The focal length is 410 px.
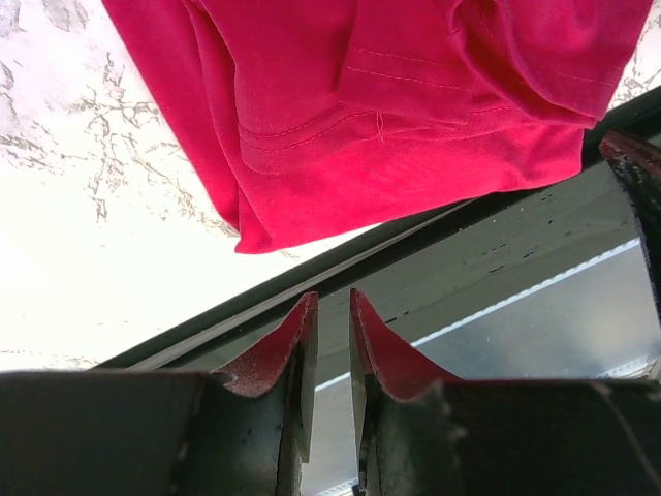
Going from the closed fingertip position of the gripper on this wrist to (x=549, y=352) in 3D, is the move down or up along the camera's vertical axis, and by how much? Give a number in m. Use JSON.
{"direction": "down", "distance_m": 0.104}

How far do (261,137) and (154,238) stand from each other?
0.332 ft

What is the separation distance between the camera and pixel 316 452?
50.5 cm

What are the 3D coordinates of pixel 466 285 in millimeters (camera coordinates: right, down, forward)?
(104, 29, 323)

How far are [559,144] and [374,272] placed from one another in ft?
0.452

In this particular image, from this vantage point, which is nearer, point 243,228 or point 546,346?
point 243,228

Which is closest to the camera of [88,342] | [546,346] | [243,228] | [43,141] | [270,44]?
[270,44]

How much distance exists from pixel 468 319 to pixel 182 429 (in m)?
0.361

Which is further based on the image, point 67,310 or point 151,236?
point 67,310

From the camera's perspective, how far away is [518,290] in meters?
0.352

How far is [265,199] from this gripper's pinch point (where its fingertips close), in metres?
0.066

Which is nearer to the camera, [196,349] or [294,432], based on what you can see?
[294,432]

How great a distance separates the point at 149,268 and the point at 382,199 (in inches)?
5.40

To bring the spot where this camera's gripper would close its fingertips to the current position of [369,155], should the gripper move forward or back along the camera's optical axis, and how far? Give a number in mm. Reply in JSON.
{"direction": "forward", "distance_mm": 48}

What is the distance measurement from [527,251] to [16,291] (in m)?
0.336

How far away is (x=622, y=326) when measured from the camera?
0.484 metres

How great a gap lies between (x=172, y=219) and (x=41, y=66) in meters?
0.085

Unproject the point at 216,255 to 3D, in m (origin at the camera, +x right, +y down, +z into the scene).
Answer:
(-0.070, 0.003, 0.236)

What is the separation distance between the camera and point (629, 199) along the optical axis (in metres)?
0.154

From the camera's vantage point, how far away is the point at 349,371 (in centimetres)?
37.3

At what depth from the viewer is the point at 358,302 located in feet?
0.428

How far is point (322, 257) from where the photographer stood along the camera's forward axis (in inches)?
10.36

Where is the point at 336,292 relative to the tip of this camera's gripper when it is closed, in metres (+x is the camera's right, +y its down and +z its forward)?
(0.001, 0.012, 0.141)

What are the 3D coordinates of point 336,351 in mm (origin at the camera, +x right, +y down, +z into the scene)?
(0, 86, 343)

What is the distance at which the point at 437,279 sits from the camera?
0.308 m

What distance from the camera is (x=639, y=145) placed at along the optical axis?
0.454 ft

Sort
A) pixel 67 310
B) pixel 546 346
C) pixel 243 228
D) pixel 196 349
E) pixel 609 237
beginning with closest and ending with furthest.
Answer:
pixel 243 228 < pixel 67 310 < pixel 196 349 < pixel 609 237 < pixel 546 346
